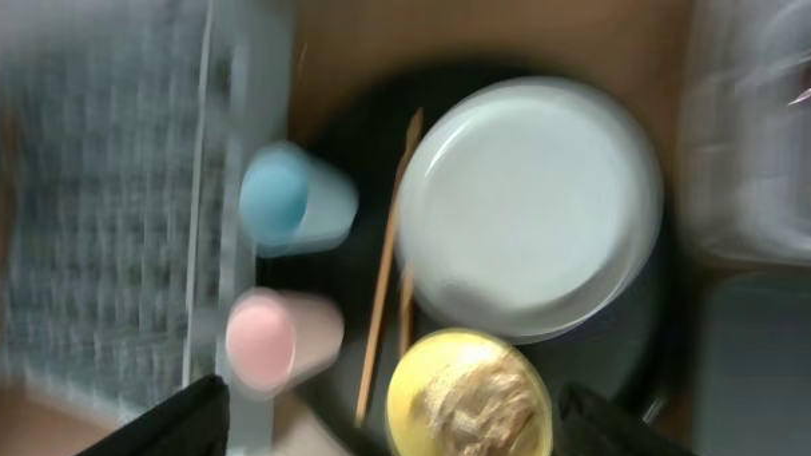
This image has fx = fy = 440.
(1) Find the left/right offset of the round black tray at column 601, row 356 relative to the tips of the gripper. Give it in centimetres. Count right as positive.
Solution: 14.9
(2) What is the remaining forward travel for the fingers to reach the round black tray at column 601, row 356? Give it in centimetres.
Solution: 17.3
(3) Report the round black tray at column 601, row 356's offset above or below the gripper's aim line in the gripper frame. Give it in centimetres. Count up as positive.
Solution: -13.0
